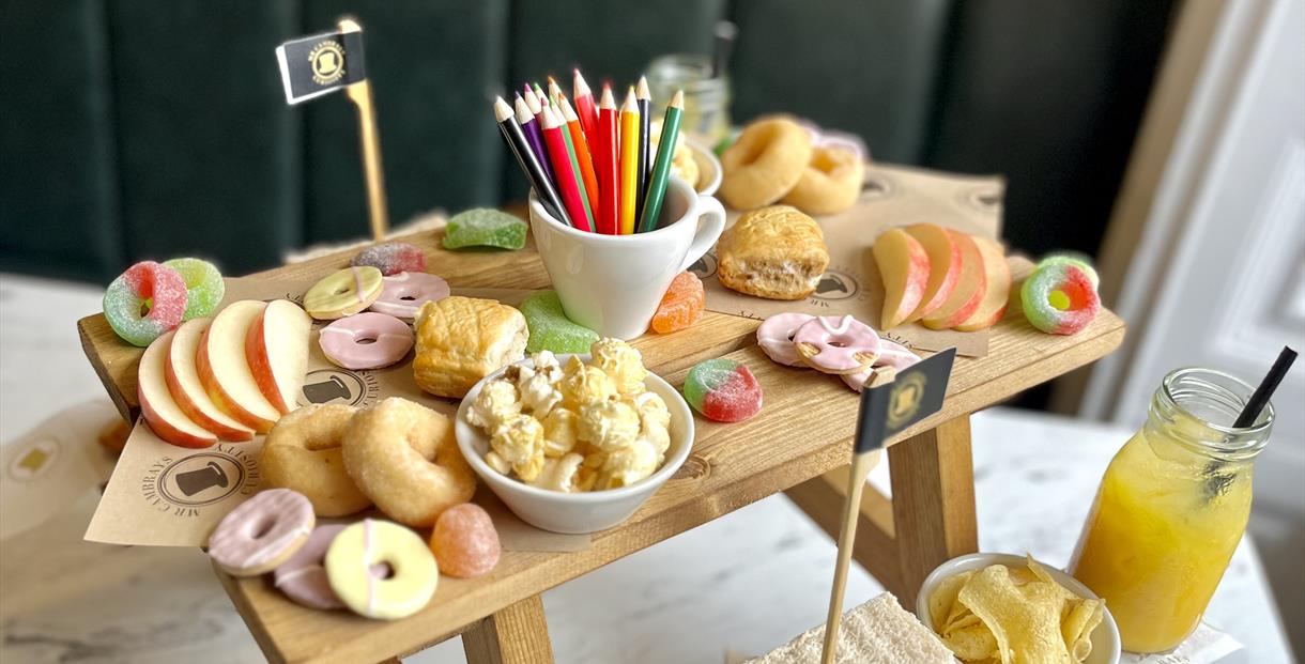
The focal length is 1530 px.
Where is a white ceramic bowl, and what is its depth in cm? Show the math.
Location: (587, 502)
Edges: (480, 475), (687, 457)
Span in pixels = sqrt((687 - 480)**2 + (475 - 457)**2) = 208 px
Real span ~ 9.2 cm
Distance from the camera = focal length * real span / span in pixels = 1530 * 9.2 / 208 = 67.7 cm
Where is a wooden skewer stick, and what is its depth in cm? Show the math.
Location: (369, 143)
Edges: (349, 18), (383, 237)
Span in pixels = sqrt((383 - 349)**2 + (237 - 18)**2) = 222 px
Real span ~ 13.7 cm
Distance from the camera = focal length * real span / span in pixels = 1530 * 13.7 / 222 = 94.4 cm
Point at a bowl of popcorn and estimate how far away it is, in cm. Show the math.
Location: (574, 436)
Edges: (460, 441), (692, 428)
Span in pixels = sqrt((692 - 460)**2 + (441 - 428)**2) = 232 px
Real span ~ 10.5 cm
Distance from the camera = focal length * real span / span in pixels = 1530 * 10.5 / 232 = 69.2 cm
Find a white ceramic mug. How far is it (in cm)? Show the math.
Location: (624, 261)
Edges: (553, 288), (723, 222)
Span in pixels = sqrt((723 - 553)**2 + (288 - 222)**2) = 182 px
Real span ~ 9.3 cm
Distance from the camera = focal length * real span / span in pixels = 1530 * 9.3 / 182 = 78.2 cm
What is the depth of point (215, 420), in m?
0.731
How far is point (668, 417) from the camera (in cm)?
71.5
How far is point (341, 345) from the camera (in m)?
0.789
